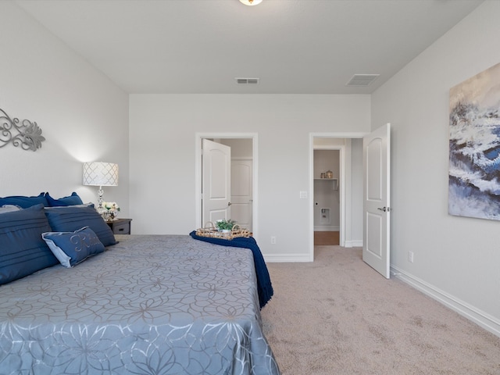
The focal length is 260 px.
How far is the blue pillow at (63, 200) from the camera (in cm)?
226.0
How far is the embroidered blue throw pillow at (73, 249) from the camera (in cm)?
160.1
